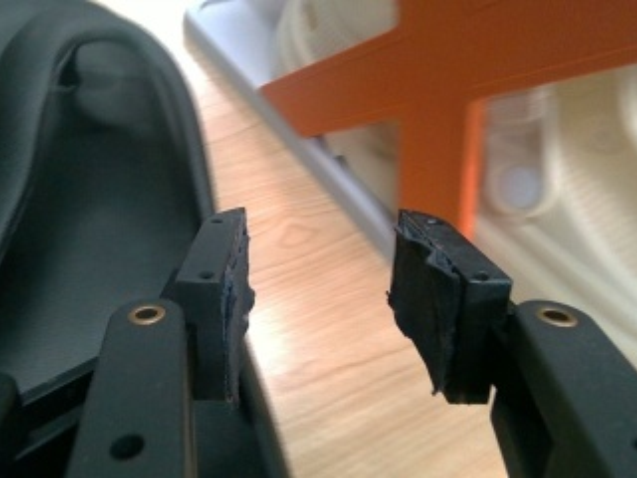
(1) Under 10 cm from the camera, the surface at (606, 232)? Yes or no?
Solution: No.
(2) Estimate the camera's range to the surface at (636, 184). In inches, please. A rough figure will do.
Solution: 8
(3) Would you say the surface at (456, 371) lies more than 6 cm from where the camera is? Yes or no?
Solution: Yes.
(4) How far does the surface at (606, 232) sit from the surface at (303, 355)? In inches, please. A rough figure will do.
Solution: 6
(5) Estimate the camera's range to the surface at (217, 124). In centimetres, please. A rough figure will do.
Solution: 22
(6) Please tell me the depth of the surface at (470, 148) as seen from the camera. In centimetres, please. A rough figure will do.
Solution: 16
